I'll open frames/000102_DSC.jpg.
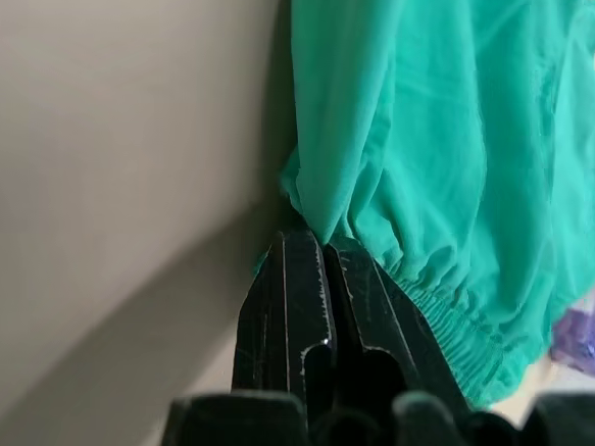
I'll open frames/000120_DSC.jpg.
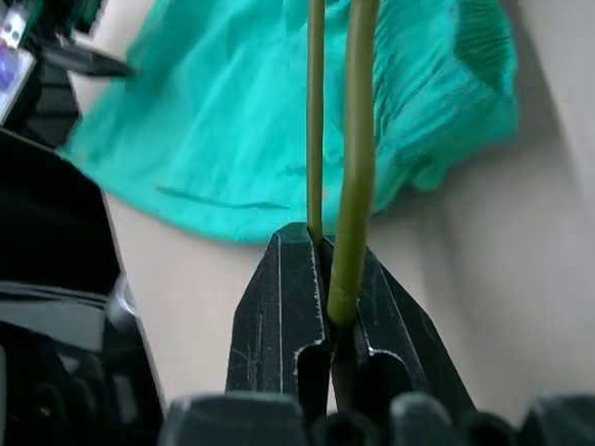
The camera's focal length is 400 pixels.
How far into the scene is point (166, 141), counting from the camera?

25.4 cm

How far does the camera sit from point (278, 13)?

21.8 cm

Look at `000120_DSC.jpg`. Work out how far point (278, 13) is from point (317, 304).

20.0 cm

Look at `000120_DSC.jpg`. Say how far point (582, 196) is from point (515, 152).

2.3 cm

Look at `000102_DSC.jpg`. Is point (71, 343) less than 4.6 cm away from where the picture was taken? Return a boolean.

False

